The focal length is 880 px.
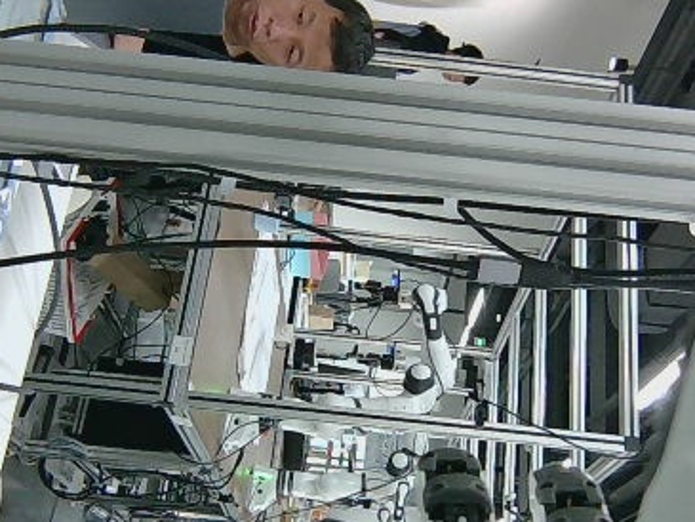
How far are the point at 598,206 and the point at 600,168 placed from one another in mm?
22

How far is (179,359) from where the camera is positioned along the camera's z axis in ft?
7.078

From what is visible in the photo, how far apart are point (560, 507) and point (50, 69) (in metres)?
0.419

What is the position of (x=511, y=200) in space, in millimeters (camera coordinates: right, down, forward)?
(95, -34, 511)

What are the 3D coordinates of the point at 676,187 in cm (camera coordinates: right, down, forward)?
(18.6, -4.1, 49.8)

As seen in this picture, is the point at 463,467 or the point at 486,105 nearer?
the point at 463,467

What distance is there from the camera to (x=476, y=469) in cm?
23.1

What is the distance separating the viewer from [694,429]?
0.261ft

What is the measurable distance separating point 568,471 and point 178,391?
1987 mm

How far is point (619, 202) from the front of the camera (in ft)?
1.655

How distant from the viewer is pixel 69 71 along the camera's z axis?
0.520 metres

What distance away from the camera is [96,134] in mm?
509

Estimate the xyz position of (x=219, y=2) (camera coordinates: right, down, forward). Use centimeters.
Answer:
(-16.0, -32.4, 114.9)

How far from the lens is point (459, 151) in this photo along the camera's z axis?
50.7 centimetres

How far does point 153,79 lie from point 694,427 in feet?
1.564

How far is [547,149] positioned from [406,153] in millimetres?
80

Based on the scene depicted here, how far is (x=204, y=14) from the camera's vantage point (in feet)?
3.777

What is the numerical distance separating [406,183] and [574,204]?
0.320ft

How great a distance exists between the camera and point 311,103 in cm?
51.0
